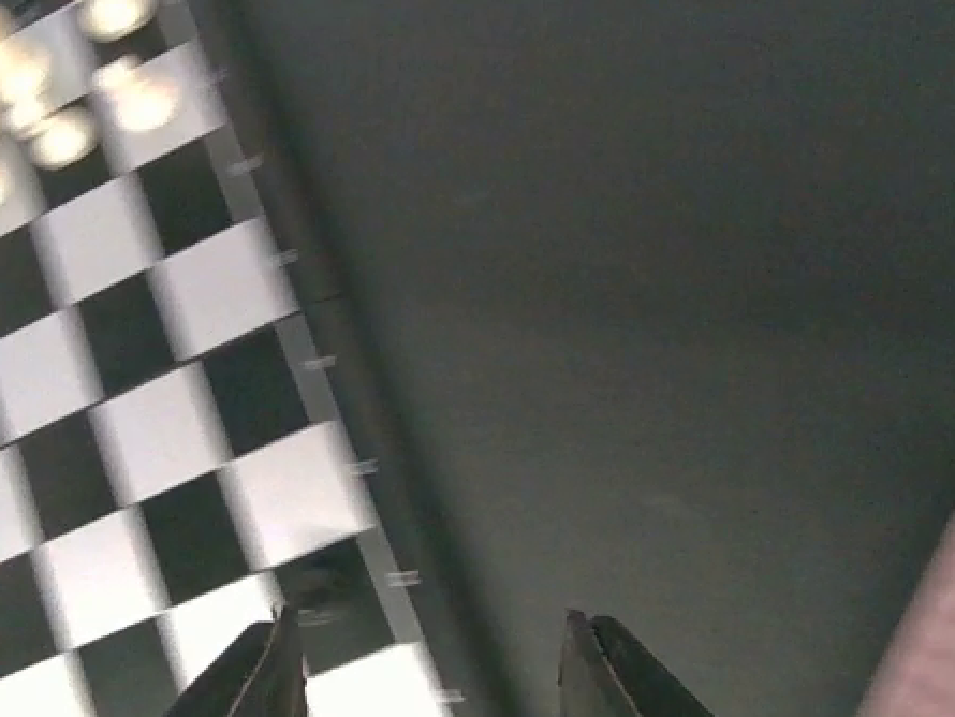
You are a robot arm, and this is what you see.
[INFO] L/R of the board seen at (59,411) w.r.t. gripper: left
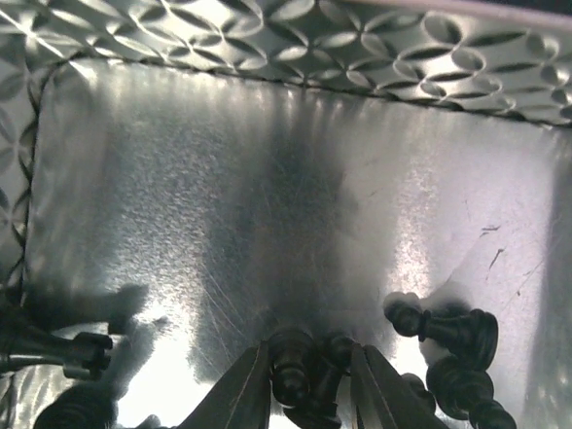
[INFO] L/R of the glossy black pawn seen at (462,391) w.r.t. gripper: right
